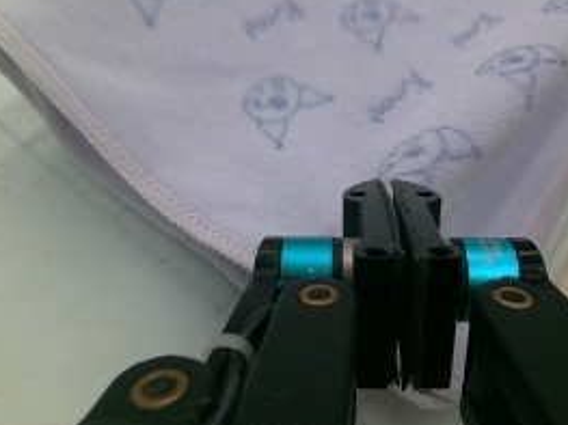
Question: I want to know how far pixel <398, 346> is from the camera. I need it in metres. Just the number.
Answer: 0.088

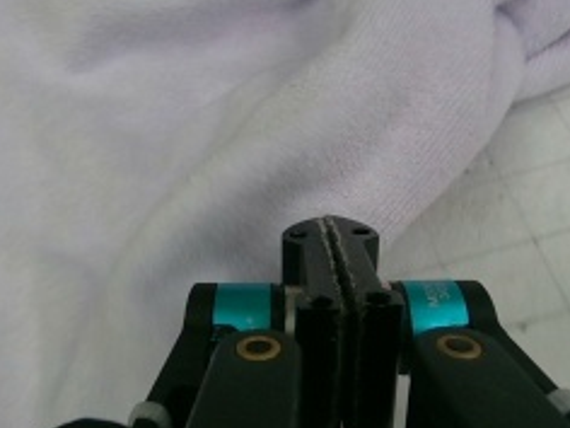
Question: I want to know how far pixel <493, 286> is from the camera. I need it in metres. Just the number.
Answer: 0.131

